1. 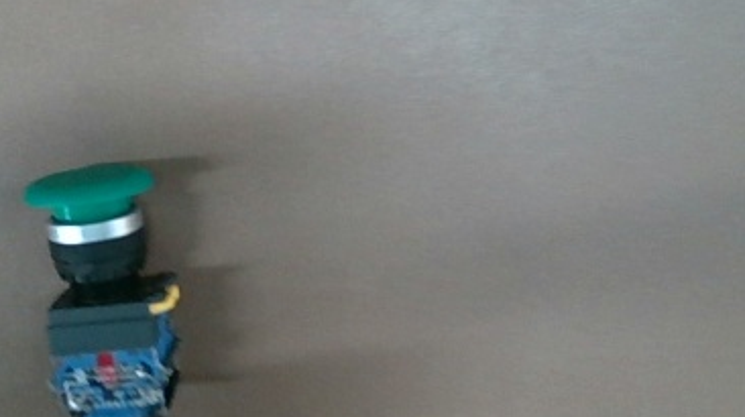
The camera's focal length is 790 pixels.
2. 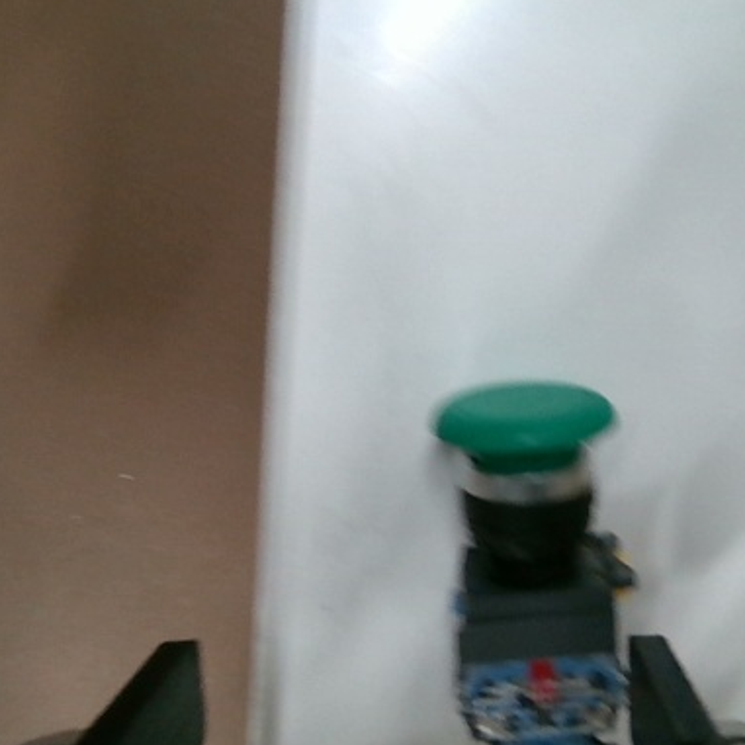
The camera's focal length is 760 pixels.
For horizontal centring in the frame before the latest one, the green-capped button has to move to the right.
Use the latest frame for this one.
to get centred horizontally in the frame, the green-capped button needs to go left.
